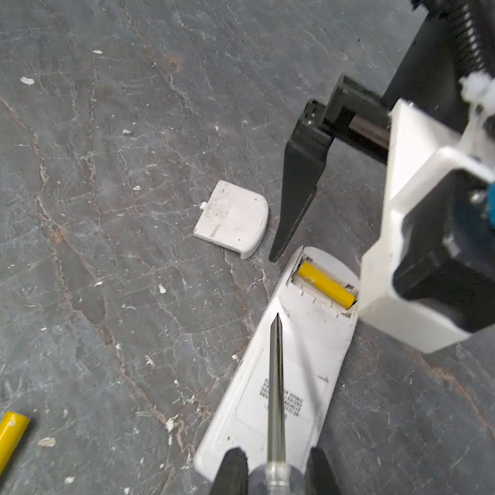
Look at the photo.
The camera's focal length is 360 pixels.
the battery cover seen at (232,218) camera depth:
248 millimetres
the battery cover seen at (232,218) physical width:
47 millimetres
